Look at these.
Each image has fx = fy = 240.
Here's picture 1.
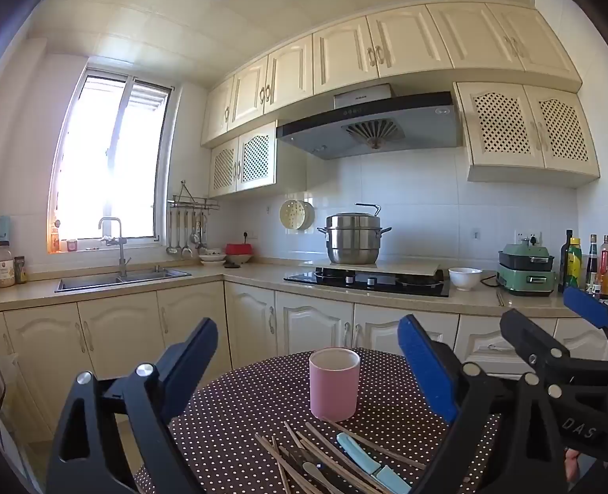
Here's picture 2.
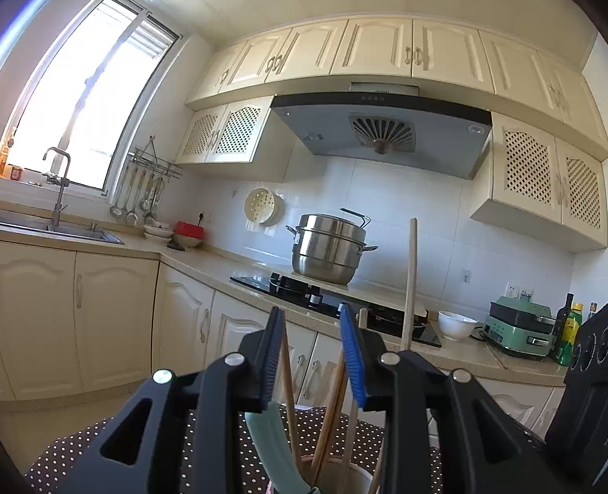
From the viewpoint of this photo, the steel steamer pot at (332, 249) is 0.887 m away.
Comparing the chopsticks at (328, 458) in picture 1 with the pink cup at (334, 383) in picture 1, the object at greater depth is the pink cup.
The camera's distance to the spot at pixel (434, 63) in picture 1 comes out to 0.742 m.
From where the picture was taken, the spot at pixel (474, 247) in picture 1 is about 1.071 m away.
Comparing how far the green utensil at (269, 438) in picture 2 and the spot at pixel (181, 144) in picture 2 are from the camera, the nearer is the green utensil at (269, 438) in picture 2.
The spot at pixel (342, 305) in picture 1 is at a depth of 0.923 m.
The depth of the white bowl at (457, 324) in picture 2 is 0.629 m.
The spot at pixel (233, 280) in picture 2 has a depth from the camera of 0.866 m.
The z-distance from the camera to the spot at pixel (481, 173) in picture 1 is 0.880 m.
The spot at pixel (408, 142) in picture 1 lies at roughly 1.192 m from the camera.
